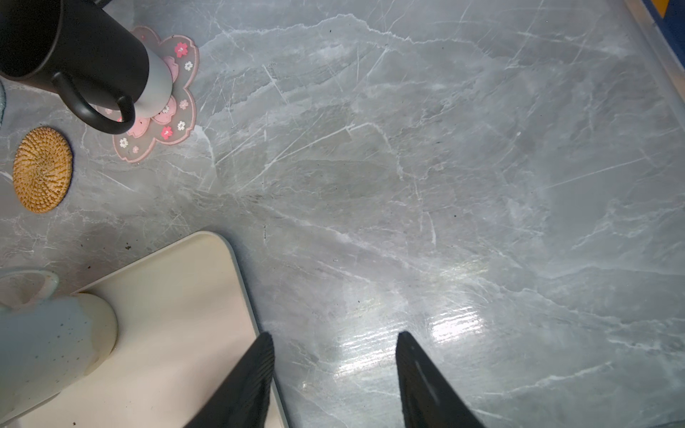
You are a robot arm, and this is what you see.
how much do we translate the arm in the plane perpendicular to the gripper's axis to target the black mug @ (70,52)
Tell me briefly.
=> You'd go 201 millimetres to the left and 104 millimetres up.
Would you say the speckled mug @ (58,335) is less than 630 millimetres from the gripper's fingertips? Yes or no?
=> yes
Ignoring left-right and up-down, how far ahead of the fingers along the tool axis is the black mug @ (70,52)? Tell me briefly.
=> Approx. 156 millimetres.
